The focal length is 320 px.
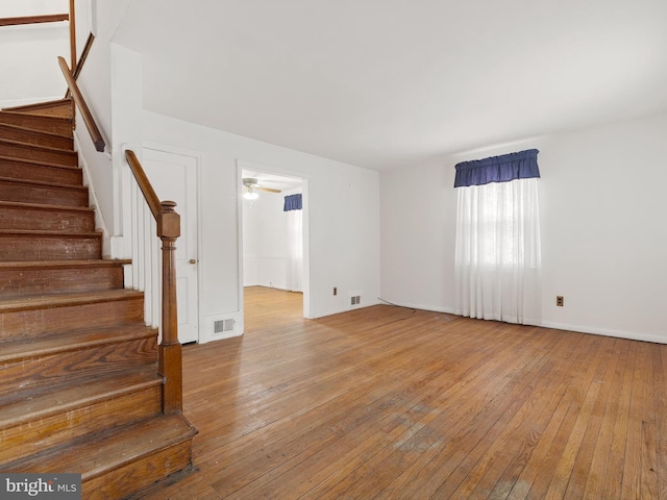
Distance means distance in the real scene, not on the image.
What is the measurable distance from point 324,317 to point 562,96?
3.83 meters

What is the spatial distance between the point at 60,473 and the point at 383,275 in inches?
198

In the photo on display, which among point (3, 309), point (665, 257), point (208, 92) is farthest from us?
point (665, 257)

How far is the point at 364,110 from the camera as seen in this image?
3.24m

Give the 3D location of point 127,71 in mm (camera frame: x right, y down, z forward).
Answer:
(-1490, -1293, 2287)

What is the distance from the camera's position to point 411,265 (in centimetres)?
544

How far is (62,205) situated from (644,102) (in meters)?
5.42

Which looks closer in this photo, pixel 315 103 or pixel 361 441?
pixel 361 441

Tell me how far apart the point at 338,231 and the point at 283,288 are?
10.9ft

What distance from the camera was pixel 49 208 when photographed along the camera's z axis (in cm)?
237

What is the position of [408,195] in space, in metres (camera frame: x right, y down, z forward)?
(1.29, -0.95, 5.47)

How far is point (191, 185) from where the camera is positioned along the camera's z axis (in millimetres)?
3512

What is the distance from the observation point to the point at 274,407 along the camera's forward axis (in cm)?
215

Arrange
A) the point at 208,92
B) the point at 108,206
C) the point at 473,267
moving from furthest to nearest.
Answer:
1. the point at 473,267
2. the point at 208,92
3. the point at 108,206

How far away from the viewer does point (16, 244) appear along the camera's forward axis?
6.88ft

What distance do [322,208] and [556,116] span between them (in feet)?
10.1

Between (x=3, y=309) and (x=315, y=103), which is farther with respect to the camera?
(x=315, y=103)

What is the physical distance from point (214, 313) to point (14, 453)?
2.38m

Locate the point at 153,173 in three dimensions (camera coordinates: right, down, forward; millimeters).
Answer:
(-1854, -790, 3260)

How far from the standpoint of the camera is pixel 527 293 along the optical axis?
4199 mm

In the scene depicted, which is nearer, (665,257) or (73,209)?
(73,209)

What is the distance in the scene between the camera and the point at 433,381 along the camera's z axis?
253cm

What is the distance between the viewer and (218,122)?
3500mm
